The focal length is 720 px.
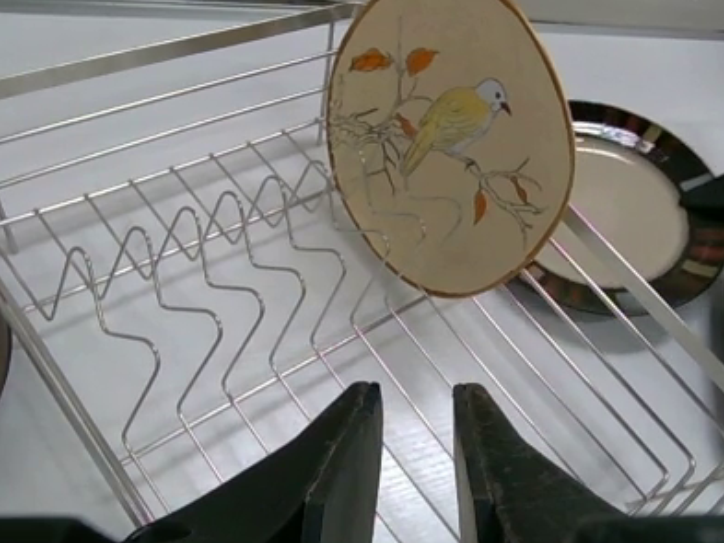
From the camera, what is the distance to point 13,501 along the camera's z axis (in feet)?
1.226

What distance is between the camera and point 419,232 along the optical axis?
463mm

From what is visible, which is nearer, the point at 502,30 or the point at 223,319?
the point at 502,30

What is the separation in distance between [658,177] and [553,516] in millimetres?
598

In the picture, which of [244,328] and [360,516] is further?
[244,328]

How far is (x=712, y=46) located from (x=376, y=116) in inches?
22.80

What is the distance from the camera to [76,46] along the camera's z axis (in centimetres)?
58.1

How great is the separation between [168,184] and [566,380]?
0.311m

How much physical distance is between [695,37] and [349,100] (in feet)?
1.916

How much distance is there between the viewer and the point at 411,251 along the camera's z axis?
0.473 metres

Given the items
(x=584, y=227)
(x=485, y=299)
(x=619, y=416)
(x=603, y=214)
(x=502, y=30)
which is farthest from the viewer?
(x=603, y=214)

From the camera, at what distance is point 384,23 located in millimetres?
450

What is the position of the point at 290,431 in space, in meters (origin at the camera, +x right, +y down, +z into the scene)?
(-0.042, 0.095, 0.428)

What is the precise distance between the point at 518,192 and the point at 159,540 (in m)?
0.355

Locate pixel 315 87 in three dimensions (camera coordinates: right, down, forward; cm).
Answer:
(-3.7, -15.3, 61.9)

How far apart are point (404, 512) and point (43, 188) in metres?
0.313

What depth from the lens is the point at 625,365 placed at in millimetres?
518

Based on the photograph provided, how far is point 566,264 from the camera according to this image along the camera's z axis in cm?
55.4

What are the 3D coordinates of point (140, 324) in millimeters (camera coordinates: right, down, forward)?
(-132, 33, 451)

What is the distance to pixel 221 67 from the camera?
1.991 feet

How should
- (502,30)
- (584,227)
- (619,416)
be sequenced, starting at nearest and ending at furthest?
(502,30)
(584,227)
(619,416)

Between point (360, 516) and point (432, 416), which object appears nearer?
point (360, 516)

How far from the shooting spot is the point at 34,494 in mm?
378
